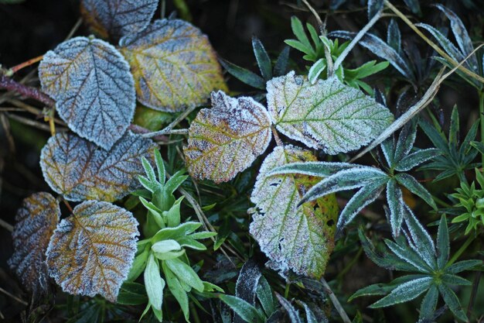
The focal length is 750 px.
[INFO] the twig @ (357, 39) camera depth: 337 millimeters
[INFO] extra depth of the surface at (216, 5) over the surface at (76, 95): 106 millimeters
[INFO] the rosette of leaves @ (370, 179) depth (from camera): 311 millimeters
[INFO] camera depth of the surface at (223, 22): 448 millimeters
[INFO] 3D dist the twig @ (357, 39) to the rosette of leaves @ (370, 179): 67 millimeters
